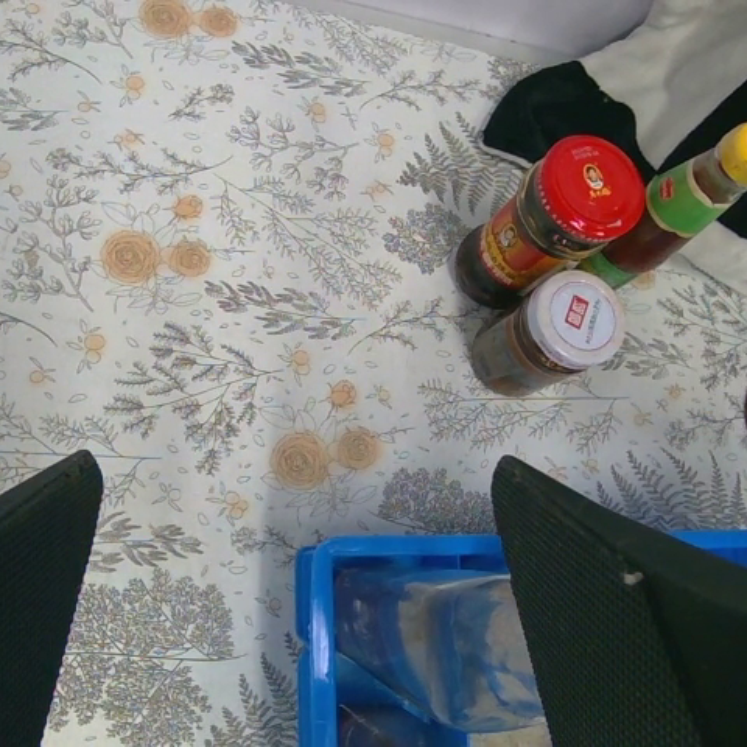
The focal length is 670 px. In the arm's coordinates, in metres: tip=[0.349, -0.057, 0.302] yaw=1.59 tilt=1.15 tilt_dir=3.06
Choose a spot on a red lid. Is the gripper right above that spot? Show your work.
Red lid: pixel (592, 185)
Going straight down, the gripper lands at: (210, 530)
Offset right in the image: about 0.202 m
Offset up in the image: about 0.189 m
Image right, in the arm's axes = (cos(yaw), sin(yaw)) = (cos(1.59), sin(1.59)) = (-0.019, 1.000)
Image up, in the arm's axes = (-sin(yaw), cos(yaw)) = (-1.000, -0.019)
Move = offset right * image right + offset up * image up = 0.202 * (-0.019, 1.000) + 0.189 * (-1.000, -0.019) = (-0.193, 0.198) m
Goal = tip + move = (0.349, -0.057) + (-0.193, 0.198) = (0.156, 0.141) m
Length of the move = sqrt((-0.193)^2 + 0.198^2) = 0.277 m
Lined up (within 0.02 m)? 0.277 >= 0.02, so no
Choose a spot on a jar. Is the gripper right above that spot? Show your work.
Jar: pixel (559, 335)
Going straight down, the gripper lands at: (210, 530)
Offset right in the image: about 0.197 m
Offset up in the image: about 0.112 m
Image right, in the arm's axes = (cos(yaw), sin(yaw)) = (cos(1.59), sin(1.59)) = (-0.019, 1.000)
Image up, in the arm's axes = (-sin(yaw), cos(yaw)) = (-1.000, -0.019)
Move = offset right * image right + offset up * image up = 0.197 * (-0.019, 1.000) + 0.112 * (-1.000, -0.019) = (-0.116, 0.195) m
Goal = tip + move = (0.349, -0.057) + (-0.116, 0.195) = (0.233, 0.138) m
Length of the move = sqrt((-0.116)^2 + 0.195^2) = 0.227 m
Lined up (within 0.02 m)? 0.227 >= 0.02, so no
